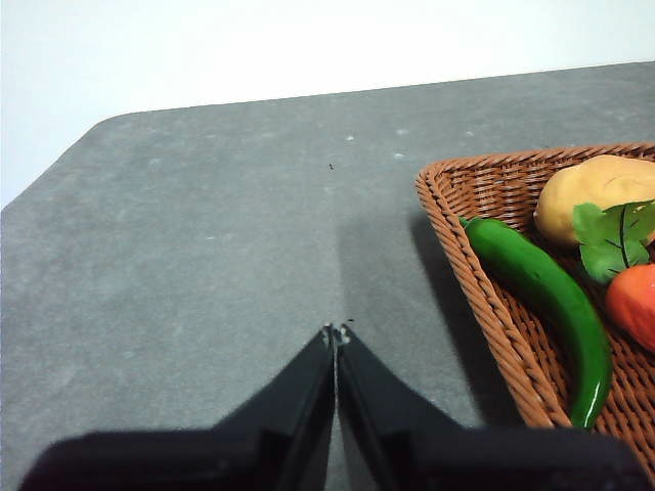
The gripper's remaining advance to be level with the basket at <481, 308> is 84 mm.
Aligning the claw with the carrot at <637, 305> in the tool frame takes 155 mm to the right and 41 mm down.
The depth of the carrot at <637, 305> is 240 mm.
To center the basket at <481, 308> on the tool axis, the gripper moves 70 mm to the right and 35 mm down.
